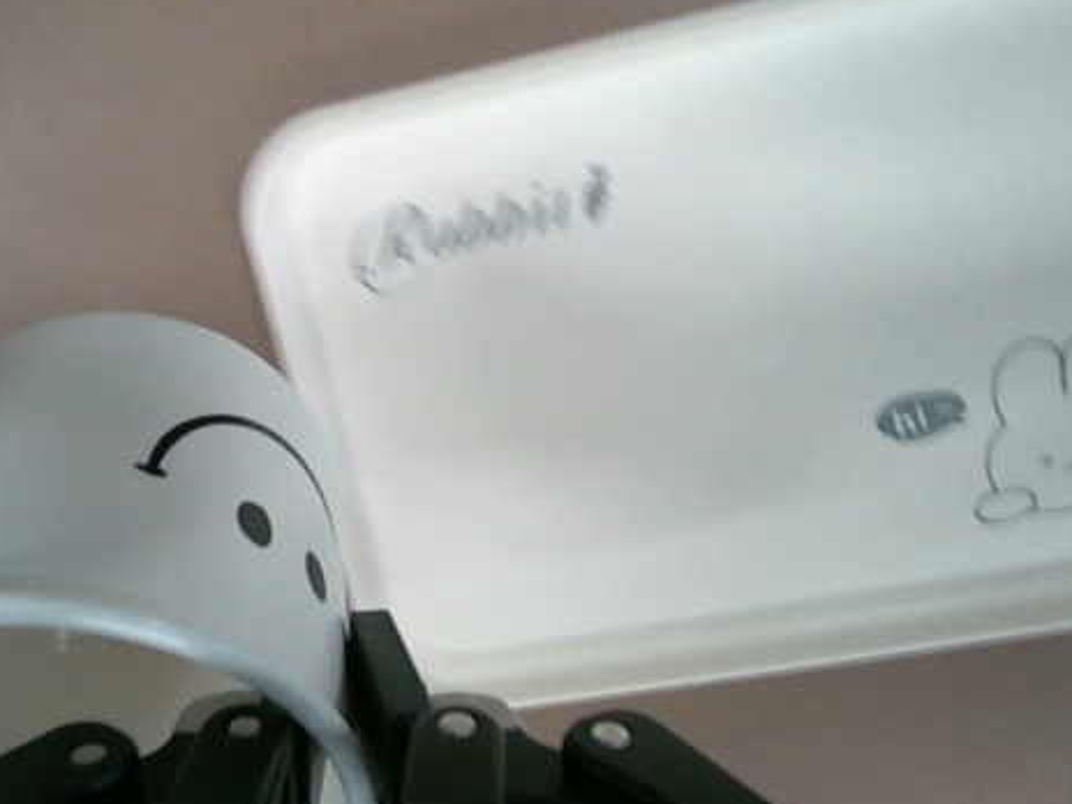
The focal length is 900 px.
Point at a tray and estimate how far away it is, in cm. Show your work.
Pixel: (708, 333)
Opposite edges: (678, 21), (840, 659)
Apparent span = √((840 - 678)² + (659 - 21)²) = 658 px
Real span ≈ 22.5 cm
Distance = focal length × real span / apparent span = 900 × 22.5 / 658 = 30.8 cm
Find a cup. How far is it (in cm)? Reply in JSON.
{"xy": [91, 537], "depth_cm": 10.3}
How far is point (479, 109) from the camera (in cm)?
28.2
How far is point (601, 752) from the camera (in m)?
0.11
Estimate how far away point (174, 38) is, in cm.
29.0
